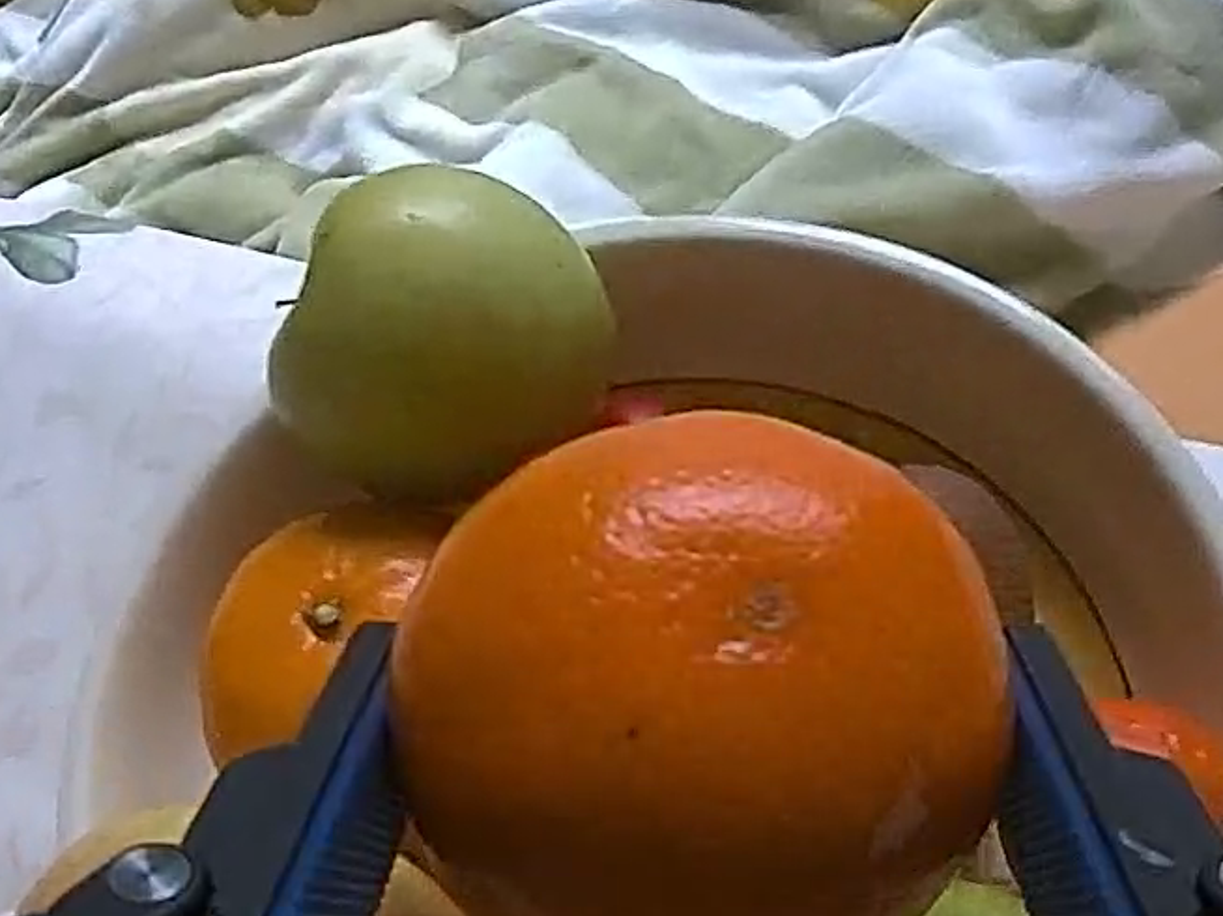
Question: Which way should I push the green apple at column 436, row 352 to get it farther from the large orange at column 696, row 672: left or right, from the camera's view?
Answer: Left.

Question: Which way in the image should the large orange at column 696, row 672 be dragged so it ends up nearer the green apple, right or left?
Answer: Left.

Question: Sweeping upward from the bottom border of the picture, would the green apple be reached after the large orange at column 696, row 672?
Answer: Yes.

